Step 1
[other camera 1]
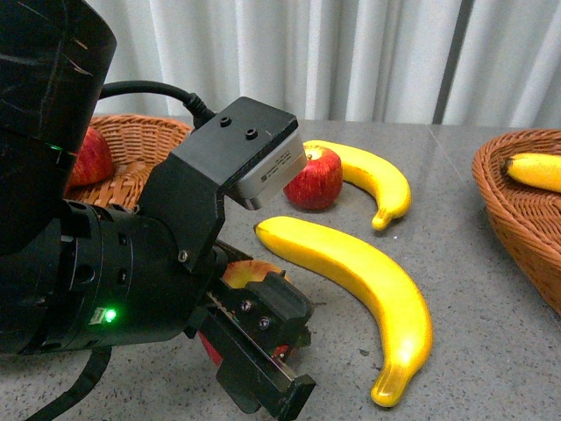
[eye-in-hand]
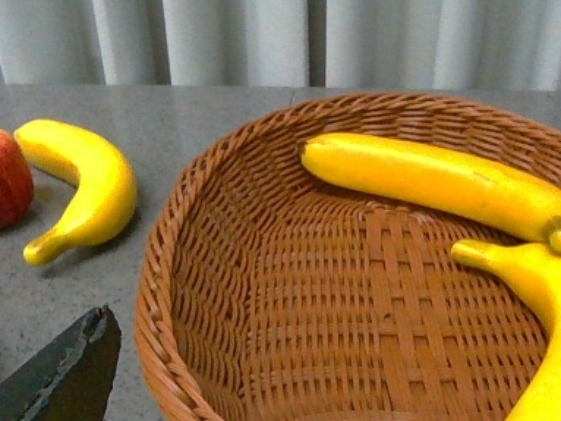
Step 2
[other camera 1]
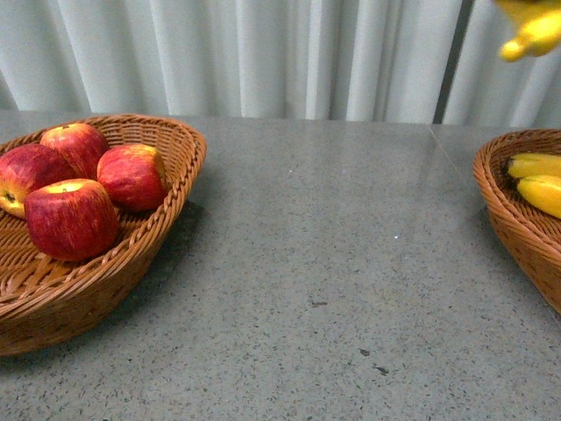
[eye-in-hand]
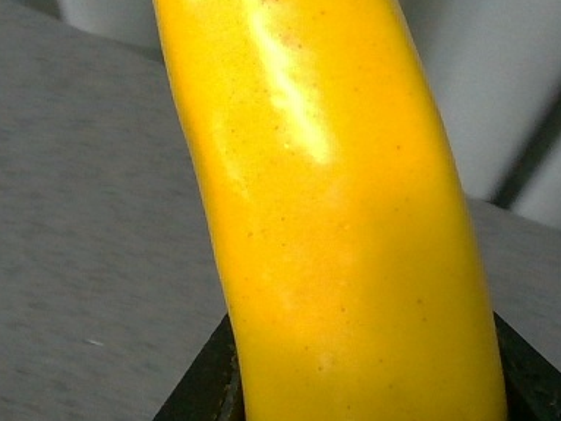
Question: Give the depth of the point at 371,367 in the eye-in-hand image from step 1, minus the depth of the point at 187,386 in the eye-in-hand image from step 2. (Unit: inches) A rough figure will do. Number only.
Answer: 8

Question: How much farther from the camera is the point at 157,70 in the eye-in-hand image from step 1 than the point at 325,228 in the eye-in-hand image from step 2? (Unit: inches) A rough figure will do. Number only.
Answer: 23

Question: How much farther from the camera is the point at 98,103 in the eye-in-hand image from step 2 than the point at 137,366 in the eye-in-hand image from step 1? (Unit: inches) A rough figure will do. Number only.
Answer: 5

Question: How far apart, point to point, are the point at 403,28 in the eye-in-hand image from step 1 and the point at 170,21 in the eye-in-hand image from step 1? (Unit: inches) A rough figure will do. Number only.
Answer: 10

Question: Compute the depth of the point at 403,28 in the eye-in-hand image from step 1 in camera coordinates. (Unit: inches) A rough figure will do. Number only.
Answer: 24

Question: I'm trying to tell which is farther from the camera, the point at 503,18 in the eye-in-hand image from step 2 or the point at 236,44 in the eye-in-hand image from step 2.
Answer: point at 503,18 in the eye-in-hand image from step 2

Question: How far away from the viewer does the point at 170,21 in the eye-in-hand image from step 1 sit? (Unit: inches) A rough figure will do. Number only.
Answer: 24

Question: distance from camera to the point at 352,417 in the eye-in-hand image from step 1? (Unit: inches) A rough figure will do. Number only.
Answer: 10

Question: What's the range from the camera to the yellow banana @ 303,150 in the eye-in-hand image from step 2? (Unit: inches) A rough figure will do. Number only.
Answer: 3

